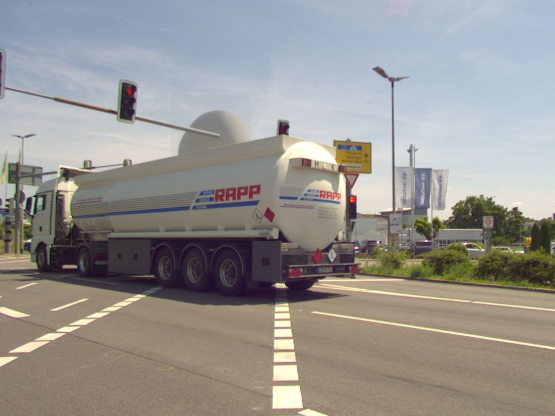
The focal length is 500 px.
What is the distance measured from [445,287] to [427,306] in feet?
18.1

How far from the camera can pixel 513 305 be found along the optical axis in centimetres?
1144

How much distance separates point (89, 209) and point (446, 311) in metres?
12.0

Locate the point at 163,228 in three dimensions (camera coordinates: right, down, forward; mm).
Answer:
(-2992, 544, 13243)

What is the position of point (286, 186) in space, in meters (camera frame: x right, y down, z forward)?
(0.20, -0.41, 9.96)

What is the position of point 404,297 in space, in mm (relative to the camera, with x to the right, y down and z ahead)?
(3425, 2344, 13252)

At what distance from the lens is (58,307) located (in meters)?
10.7

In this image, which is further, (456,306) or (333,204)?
(456,306)

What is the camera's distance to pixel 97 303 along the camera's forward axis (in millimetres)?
11192

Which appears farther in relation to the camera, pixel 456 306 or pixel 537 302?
pixel 537 302

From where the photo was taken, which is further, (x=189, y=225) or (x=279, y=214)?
(x=189, y=225)

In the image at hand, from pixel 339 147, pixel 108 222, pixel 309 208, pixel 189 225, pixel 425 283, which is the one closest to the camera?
pixel 309 208

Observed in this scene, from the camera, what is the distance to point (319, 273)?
9713mm

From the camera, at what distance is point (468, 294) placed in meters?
14.5

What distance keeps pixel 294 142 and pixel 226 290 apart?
355 cm

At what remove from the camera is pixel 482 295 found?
14310mm

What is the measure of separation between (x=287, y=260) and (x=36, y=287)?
9319 mm

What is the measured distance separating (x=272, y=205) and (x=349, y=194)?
1609 mm

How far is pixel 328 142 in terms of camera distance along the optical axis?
34.2 feet

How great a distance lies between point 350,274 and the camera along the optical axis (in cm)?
1004

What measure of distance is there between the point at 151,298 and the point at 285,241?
421cm

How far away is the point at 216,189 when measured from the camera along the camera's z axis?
11621 millimetres

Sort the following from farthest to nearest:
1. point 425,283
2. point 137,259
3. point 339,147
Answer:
point 425,283
point 137,259
point 339,147
